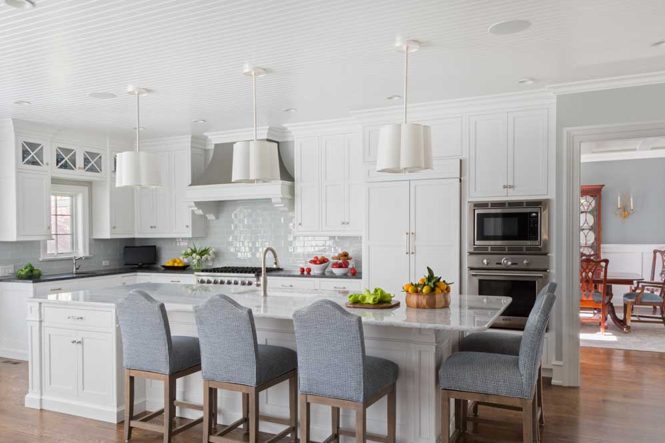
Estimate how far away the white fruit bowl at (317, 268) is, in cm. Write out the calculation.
Opposite edges: (308, 266), (329, 265)
Physical span ≈ 22.9 cm
Apparent span = √((329 - 308)² + (266 - 265)²) = 21 px
Focal length ≈ 570 px
Distance = focal length · physical span / apparent span = 570 · 22.9 / 21 = 621.6 cm
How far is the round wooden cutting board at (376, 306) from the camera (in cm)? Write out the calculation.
Opposite edges: (346, 307), (400, 304)
Physical span ≈ 32.2 cm
Apparent span = √((400 - 346)² + (307 - 304)²) = 54 px
Distance = focal length · physical span / apparent span = 570 · 32.2 / 54 = 339.9 cm
